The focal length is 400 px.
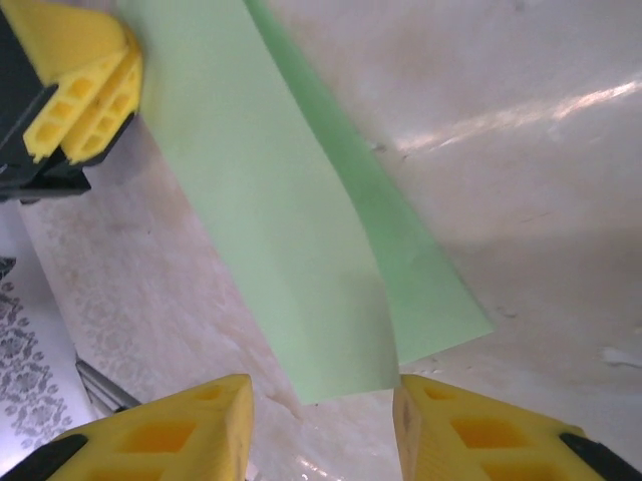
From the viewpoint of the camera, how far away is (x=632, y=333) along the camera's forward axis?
0.264 ft

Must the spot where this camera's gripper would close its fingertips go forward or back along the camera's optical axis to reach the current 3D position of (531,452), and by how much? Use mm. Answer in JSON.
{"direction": "back", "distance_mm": 34}

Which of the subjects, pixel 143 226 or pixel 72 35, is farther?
pixel 143 226

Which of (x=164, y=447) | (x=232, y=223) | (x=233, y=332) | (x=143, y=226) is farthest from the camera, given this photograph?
(x=143, y=226)

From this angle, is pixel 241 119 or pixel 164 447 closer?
pixel 164 447

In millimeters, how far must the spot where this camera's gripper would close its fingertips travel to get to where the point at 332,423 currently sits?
87

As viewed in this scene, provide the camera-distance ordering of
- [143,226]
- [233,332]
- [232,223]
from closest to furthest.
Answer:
[232,223] → [233,332] → [143,226]

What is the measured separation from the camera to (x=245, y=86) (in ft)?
0.452

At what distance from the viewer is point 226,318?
0.206m

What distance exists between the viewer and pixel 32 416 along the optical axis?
23.69 inches

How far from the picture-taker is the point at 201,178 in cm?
17.8

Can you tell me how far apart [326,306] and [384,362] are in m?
0.029

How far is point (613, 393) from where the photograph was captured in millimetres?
87

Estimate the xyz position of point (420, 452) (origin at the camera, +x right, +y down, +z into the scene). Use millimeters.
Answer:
(18, 38, 72)

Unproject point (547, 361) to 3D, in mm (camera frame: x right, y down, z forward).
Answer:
(55, 28, 95)

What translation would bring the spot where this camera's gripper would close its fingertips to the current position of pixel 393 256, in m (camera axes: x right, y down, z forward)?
(0.021, -0.032, 0.023)

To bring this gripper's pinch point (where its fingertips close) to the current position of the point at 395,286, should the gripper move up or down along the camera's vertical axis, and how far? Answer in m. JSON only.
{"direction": "up", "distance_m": 0.023}

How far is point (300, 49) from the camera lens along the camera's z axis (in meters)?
0.116

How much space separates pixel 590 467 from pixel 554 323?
0.135 feet

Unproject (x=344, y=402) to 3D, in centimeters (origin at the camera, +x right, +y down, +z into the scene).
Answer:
(0.9, 6.3, 15.8)

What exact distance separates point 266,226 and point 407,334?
6.8cm

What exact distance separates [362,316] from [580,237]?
7.1cm

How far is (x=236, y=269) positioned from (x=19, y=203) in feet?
1.775

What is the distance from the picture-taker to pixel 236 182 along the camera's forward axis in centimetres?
16.1

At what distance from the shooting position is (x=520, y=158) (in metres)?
0.085

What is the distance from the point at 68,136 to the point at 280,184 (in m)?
0.107

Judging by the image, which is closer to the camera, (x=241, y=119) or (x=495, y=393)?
(x=495, y=393)
